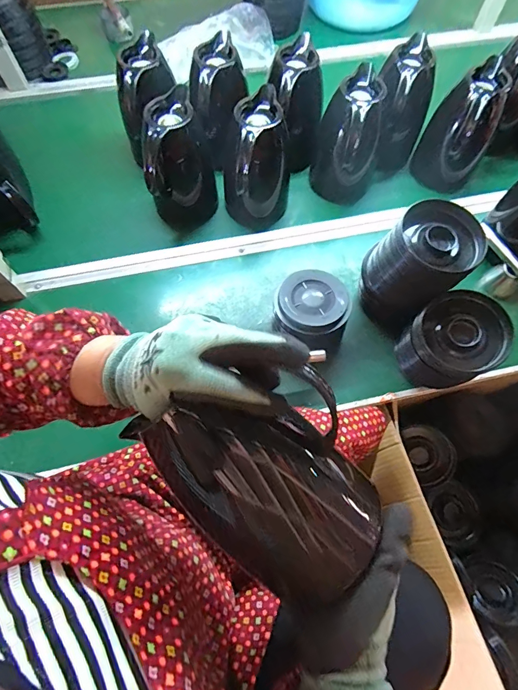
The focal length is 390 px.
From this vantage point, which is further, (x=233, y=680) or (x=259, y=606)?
(x=259, y=606)

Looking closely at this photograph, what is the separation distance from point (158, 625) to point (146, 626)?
12 mm

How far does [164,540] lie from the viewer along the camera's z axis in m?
0.396

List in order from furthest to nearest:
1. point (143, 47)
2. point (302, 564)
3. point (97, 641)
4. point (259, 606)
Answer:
point (143, 47) → point (259, 606) → point (302, 564) → point (97, 641)

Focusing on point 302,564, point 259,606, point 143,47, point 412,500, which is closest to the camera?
point 302,564

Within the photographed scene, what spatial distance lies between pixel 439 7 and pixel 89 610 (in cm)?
146.7

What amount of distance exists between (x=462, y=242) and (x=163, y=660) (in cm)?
57.1

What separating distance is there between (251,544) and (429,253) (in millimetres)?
454

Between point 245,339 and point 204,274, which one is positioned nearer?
point 245,339

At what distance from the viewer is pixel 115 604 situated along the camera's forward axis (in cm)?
26.7

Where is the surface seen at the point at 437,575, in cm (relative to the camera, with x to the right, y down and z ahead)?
(26.7, 34.4, 58.0)

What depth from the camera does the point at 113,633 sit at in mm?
254

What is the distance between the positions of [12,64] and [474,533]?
4.627ft

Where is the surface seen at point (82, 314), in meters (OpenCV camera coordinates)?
(-0.157, -0.027, 0.346)

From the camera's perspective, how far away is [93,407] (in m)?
0.345

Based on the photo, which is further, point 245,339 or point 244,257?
point 244,257

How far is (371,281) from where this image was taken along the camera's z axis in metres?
0.641

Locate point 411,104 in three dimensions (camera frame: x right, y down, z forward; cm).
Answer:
(29.3, -46.3, 74.6)

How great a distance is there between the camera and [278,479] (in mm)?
343

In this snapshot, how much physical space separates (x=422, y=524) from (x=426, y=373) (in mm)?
236

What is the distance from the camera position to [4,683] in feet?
0.661

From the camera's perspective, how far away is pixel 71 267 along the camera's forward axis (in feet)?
2.368

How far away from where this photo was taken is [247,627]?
1.449 ft
